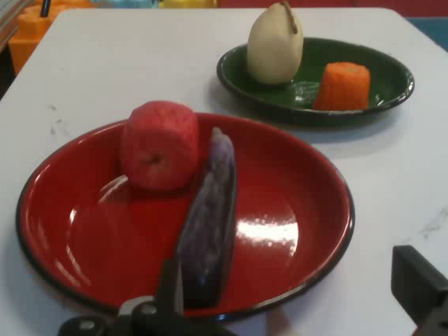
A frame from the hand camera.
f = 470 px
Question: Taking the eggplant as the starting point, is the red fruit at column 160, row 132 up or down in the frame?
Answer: Up.

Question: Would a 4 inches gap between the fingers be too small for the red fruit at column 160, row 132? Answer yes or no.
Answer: No.

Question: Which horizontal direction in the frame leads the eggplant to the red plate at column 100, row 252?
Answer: Left.

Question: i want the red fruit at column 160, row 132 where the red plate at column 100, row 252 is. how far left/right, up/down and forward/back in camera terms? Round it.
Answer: 2 inches to the left, 4 inches down, 1 inch back.

